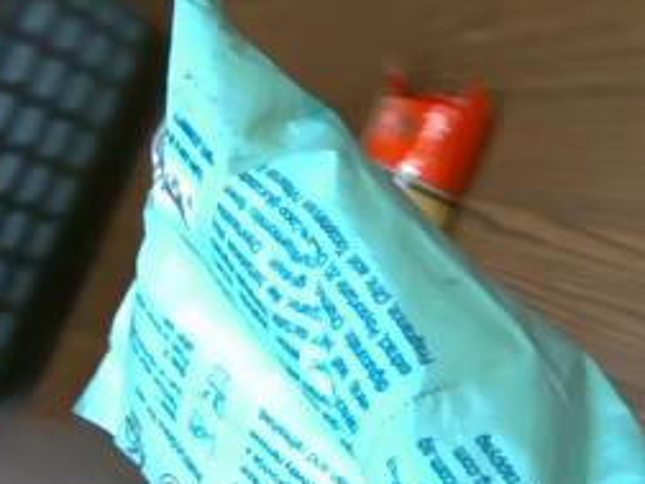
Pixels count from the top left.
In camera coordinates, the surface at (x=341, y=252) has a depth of 90 mm.
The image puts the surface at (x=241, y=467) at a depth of 105 mm.
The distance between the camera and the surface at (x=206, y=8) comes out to 120 mm.
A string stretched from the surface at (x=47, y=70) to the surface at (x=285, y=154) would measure 575 mm.
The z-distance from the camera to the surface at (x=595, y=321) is 411 mm.
